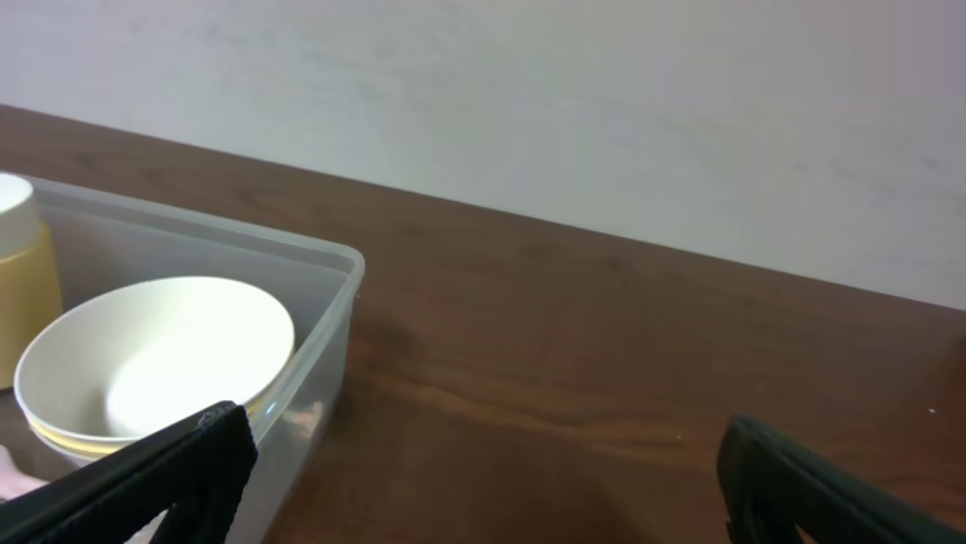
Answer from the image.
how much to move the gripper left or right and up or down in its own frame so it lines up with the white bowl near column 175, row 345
17.1 centimeters to the left, 8.0 centimeters down

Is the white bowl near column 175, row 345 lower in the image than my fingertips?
no

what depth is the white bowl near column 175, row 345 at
27.3 centimeters

